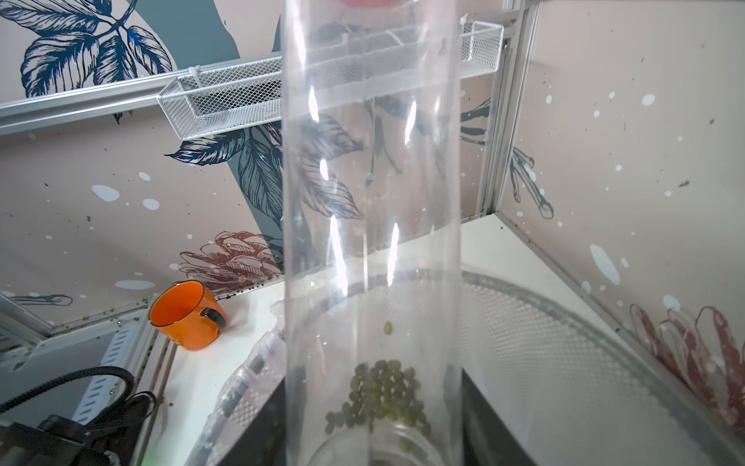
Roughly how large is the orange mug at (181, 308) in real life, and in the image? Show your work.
Physical span ≈ 11.8 cm
Edge pixels: (164, 291), (213, 340)
Span in pixels = √((213 − 164)² + (340 − 291)²) = 69 px
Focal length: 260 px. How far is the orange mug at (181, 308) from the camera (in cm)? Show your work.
Distance from the camera = focal length × physical span ÷ span in pixels = 260 × 11.8 ÷ 69 = 44.5 cm
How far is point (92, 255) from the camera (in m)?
0.490
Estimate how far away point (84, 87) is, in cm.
36.2
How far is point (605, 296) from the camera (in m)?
0.446
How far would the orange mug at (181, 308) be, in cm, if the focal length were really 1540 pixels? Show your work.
Distance from the camera = focal length × physical span ÷ span in pixels = 1540 × 11.8 ÷ 69 = 263.4 cm
